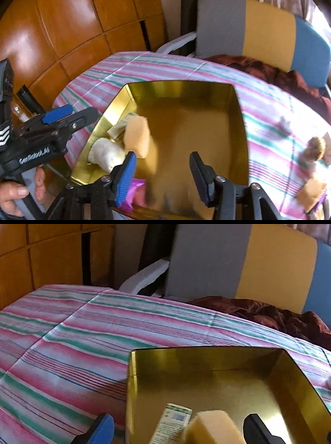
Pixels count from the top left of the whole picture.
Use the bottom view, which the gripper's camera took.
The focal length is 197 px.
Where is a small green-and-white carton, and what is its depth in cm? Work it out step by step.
Location: (170, 430)
Opposite edges: (156, 426), (181, 435)
Span in pixels = sqrt((181 - 156)**2 + (435 - 426)**2) = 27 px
Real span ~ 3.0 cm
Depth = focal length * real span / span in pixels = 197 * 3.0 / 27 = 21.9 cm
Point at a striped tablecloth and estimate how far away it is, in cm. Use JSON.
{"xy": [35, 362], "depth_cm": 30.3}
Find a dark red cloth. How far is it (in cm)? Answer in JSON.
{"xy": [290, 320], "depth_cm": 79.3}
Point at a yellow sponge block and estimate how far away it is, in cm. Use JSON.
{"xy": [215, 439], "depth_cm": 17.9}
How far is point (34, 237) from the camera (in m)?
0.530
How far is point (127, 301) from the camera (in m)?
0.506
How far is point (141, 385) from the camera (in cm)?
29.8
